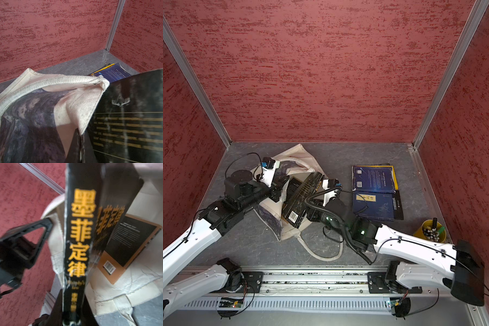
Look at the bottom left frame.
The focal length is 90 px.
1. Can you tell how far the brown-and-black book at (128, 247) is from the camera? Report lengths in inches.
~12.5 inches
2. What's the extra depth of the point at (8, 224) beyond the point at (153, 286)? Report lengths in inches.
~9.4 inches
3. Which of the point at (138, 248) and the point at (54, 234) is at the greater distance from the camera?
the point at (138, 248)
